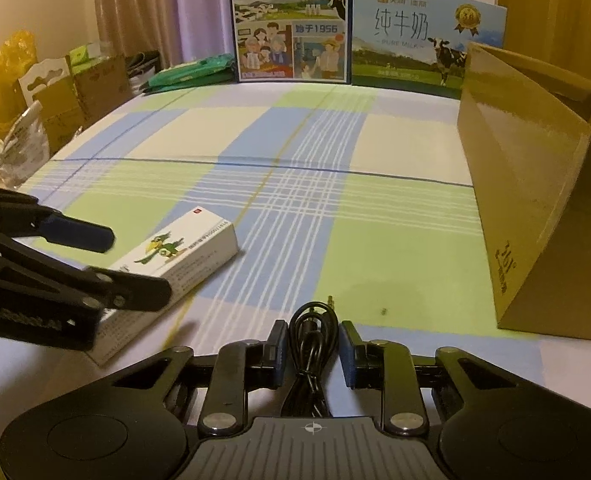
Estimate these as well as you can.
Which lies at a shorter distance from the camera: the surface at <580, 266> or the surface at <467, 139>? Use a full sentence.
Of the surface at <580, 266> and the surface at <467, 139>, the lower depth value goes to the surface at <580, 266>.
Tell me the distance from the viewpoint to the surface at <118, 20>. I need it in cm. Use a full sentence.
Looking through the camera, the surface at <118, 20> is about 132.9 cm away.
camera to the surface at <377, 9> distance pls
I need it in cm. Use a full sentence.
The estimated depth of the surface at <377, 9> from the camera is 42.6 cm.
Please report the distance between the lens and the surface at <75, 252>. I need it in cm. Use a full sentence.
The estimated depth of the surface at <75, 252> from the camera is 23.6 cm.
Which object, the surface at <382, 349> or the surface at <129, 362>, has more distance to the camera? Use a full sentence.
As for the surface at <382, 349> and the surface at <129, 362>, the farther away is the surface at <129, 362>.
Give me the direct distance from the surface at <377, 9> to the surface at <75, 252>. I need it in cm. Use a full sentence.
Measured in 3D, the distance from the surface at <377, 9> to the surface at <75, 252> is 55.2 cm.
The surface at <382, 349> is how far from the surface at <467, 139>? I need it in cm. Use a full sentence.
Going straight from the surface at <467, 139> to the surface at <382, 349> covers 31.8 cm.
